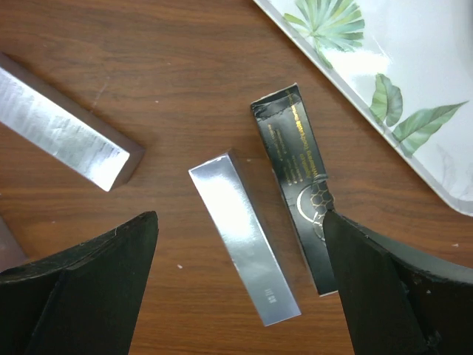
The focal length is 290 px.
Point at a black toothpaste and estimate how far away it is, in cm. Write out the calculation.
Pixel: (299, 177)
Edge pixels: (284, 198), (326, 184)
Size in the image = √((326 - 284)² + (198 - 184)²) = 44 px
Real size ≈ 3.7 cm
Depth = focal length × real size / size in the image = 290 × 3.7 / 44 = 24.4 cm
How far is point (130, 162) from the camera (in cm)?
27.0
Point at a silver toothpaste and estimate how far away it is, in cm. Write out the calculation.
Pixel: (244, 233)
Edge pixels: (208, 160), (280, 321)
Size in the image = √((280 - 208)² + (321 - 160)²) = 176 px
Real size ≈ 16.7 cm
Depth = focal length × real size / size in the image = 290 × 16.7 / 176 = 27.5 cm
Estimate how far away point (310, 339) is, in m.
0.331
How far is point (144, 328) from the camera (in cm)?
33.9
